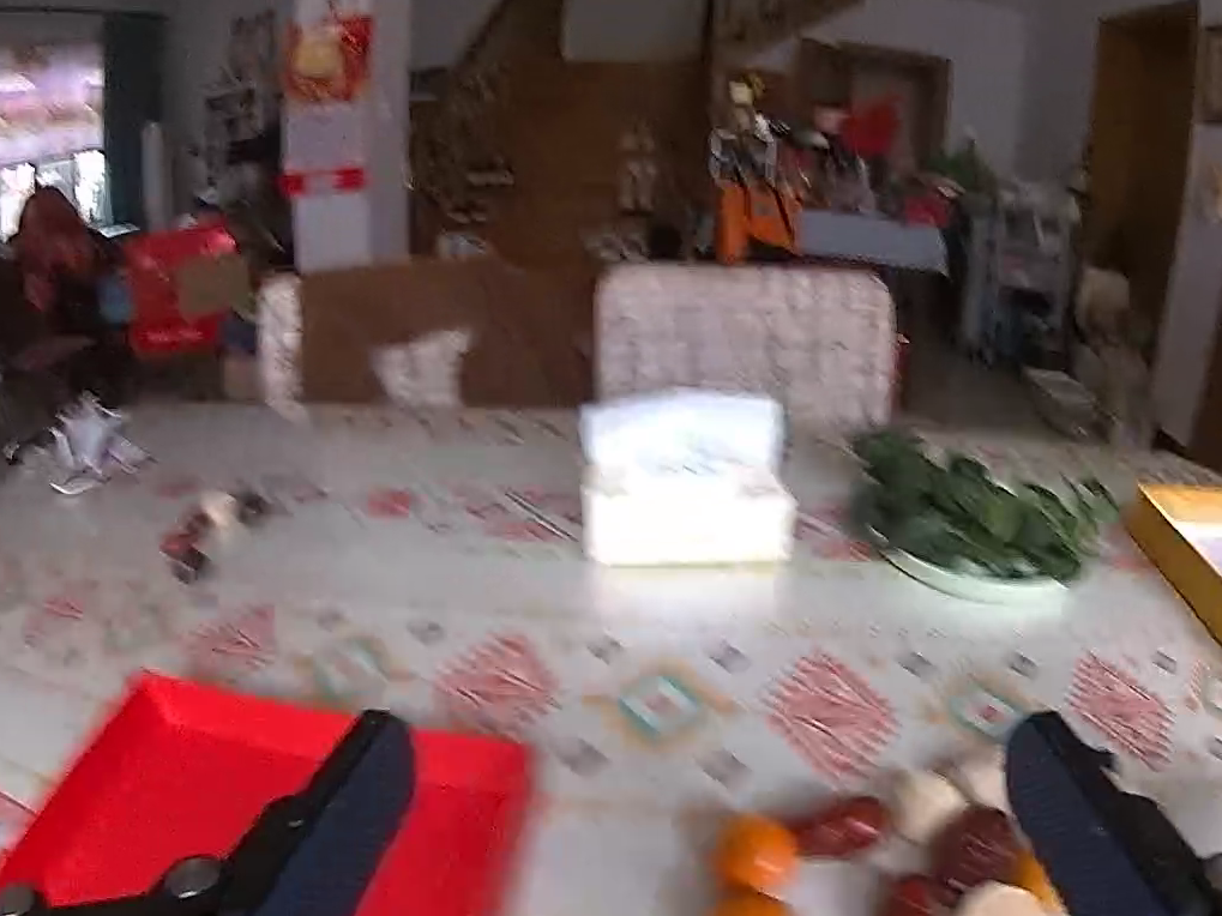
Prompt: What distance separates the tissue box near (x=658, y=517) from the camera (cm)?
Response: 49.0

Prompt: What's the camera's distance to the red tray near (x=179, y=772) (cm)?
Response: 28.9

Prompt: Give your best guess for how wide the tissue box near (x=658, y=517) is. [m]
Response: 0.062

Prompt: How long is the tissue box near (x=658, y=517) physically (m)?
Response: 0.143

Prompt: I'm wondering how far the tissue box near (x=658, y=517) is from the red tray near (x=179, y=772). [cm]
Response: 33.9

